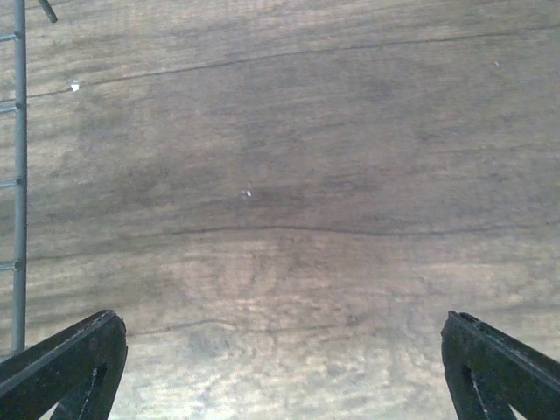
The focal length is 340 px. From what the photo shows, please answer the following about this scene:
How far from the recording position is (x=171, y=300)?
6.14 inches

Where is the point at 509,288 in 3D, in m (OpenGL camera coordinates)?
(0.105, -0.035, -0.153)

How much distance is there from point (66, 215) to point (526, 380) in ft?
0.594

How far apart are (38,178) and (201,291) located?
9.8 cm

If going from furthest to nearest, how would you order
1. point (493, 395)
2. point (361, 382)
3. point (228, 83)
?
point (228, 83) > point (361, 382) > point (493, 395)

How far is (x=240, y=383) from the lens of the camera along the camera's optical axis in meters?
0.150

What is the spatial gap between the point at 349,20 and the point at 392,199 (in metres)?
0.095

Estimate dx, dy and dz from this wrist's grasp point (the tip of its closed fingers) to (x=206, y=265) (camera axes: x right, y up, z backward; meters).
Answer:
(-0.035, 0.009, -0.063)

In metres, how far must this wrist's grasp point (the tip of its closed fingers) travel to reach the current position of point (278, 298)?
0.060

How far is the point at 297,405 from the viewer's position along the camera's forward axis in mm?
148

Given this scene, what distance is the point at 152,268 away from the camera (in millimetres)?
158

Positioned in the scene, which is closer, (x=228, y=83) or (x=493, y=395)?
(x=493, y=395)

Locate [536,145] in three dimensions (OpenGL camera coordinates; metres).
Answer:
(0.124, 0.031, -0.162)

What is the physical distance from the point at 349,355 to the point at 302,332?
0.023 metres

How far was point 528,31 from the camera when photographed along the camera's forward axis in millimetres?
170

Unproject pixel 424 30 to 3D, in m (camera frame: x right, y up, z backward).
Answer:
(0.074, 0.091, -0.172)

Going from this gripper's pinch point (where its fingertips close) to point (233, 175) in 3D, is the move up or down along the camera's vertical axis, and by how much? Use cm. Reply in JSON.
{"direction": "up", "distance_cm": 5.1}

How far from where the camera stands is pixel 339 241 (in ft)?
0.518

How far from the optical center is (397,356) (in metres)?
0.150

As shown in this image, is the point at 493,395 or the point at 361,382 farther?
the point at 361,382

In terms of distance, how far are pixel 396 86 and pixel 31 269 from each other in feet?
0.645

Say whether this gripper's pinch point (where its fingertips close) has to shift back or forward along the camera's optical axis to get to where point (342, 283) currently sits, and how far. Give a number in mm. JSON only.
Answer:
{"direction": "forward", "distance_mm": 60}

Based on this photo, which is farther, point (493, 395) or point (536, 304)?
point (536, 304)

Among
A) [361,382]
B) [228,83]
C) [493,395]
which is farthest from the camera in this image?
[228,83]

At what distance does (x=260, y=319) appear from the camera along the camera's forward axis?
154 mm

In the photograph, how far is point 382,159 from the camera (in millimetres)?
163

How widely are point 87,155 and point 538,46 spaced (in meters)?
0.230
